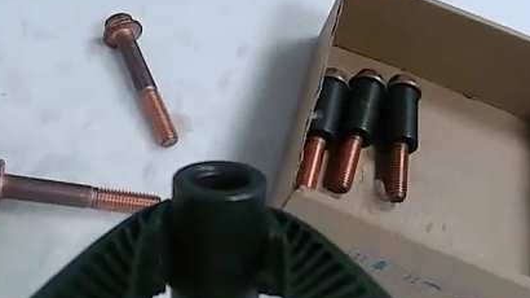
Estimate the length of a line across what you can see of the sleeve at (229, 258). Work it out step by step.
Real size ~ 1.9 cm
Opposite edges: (172, 258), (265, 259)
Size in the image = sqrt((265 - 172)**2 + (259 - 258)**2) = 93 px
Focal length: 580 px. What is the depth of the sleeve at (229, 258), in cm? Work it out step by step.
Distance = focal length * real size / size in the image = 580 * 1.9 / 93 = 11.8 cm
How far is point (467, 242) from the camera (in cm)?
27.4
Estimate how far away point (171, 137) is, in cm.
26.3
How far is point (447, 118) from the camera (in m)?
0.32
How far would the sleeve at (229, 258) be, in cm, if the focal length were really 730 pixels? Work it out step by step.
Distance = focal length * real size / size in the image = 730 * 1.9 / 93 = 14.9 cm
